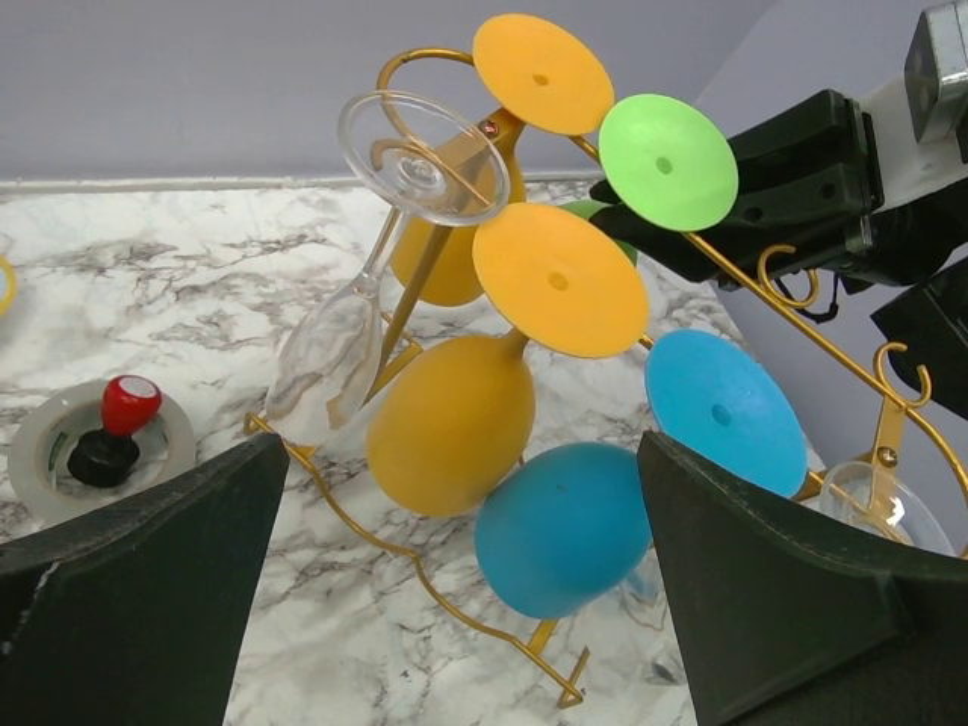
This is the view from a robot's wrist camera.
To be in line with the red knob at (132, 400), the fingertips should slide 232 mm left.
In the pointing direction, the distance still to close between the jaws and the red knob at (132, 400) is 157 mm.
